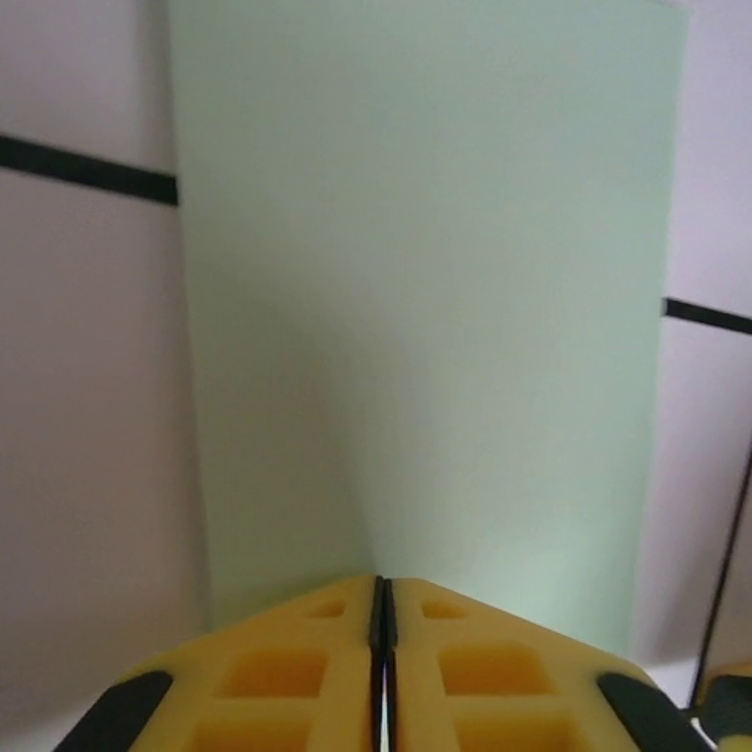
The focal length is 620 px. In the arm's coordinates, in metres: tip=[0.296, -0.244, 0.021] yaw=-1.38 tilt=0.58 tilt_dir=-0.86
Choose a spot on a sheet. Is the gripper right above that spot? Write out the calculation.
Sheet: pixel (425, 300)
Where the gripper would land: (349, 571)
Error right in the image: about 0.014 m
Error up in the image: about 0.044 m
Image right, in the arm's axes = (cos(yaw), sin(yaw)) = (cos(-1.38), sin(-1.38)) = (0.190, -0.982)
Image up, in the arm's axes = (-sin(yaw), cos(yaw)) = (0.982, 0.190)
Move = error right * image right + error up * image up = 0.014 * (0.190, -0.982) + 0.044 * (0.982, 0.190) = (0.046, -0.005) m
Goal = tip + move = (0.296, -0.244) + (0.046, -0.005) = (0.342, -0.249) m
Distance to move = sqrt(0.046^2 + (-0.005)^2) = 0.046 m
Lined up (within 0.02 m)? 0.046 >= 0.02, so no
